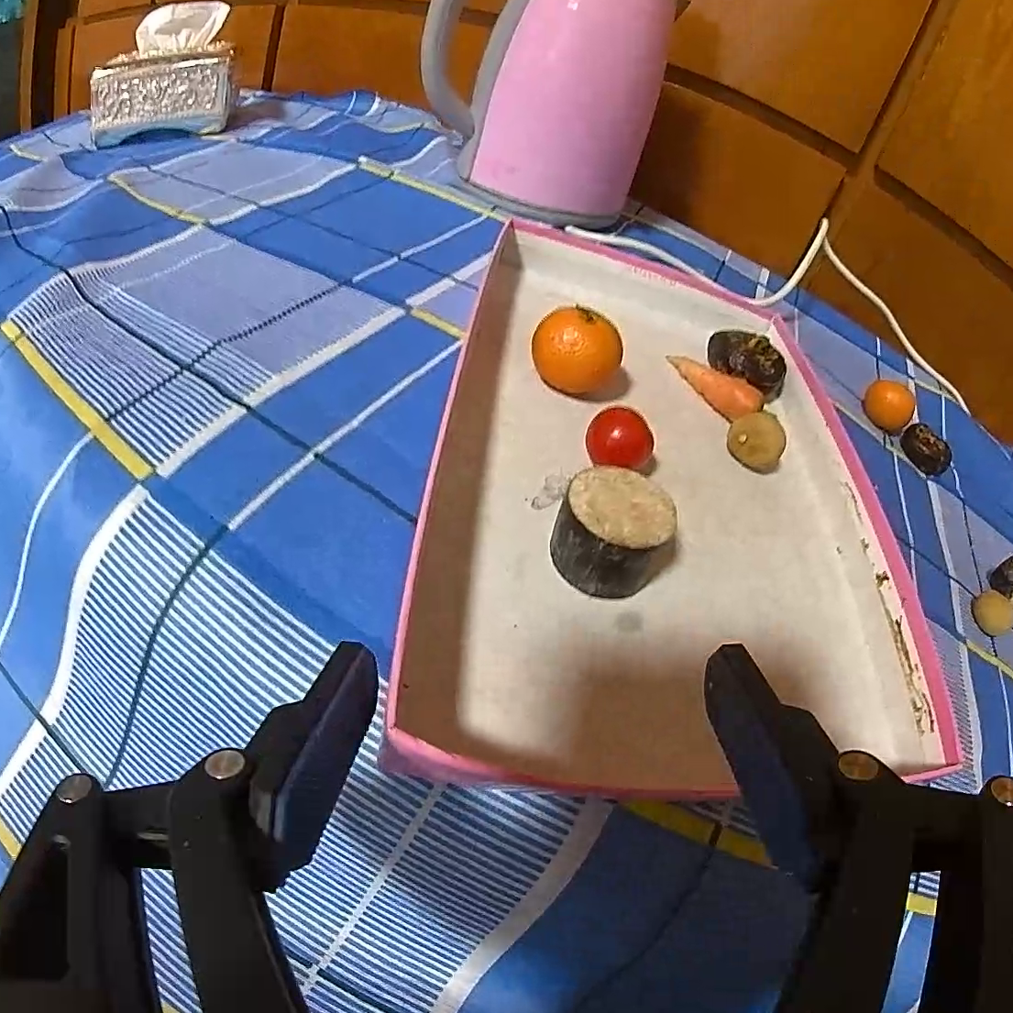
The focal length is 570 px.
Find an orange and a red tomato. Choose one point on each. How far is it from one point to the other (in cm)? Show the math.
Orange: at (577, 346), depth: about 22.9 cm
Red tomato: at (617, 436), depth: about 20.9 cm
Difference in the image plane: about 4.3 cm
Depth difference = 22.9 - 20.9 = 2.0 cm
Total distance = sqrt(difference in the image plane^2 + depth difference^2) = sqrt(4.3^2 + 2.0^2) = 4.7 cm
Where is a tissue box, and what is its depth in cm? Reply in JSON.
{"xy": [179, 89], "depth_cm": 38.0}
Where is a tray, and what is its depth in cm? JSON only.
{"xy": [525, 681], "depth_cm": 15.5}
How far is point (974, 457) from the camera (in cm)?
39.8
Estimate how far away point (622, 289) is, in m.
0.33
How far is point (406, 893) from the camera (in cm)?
11.9
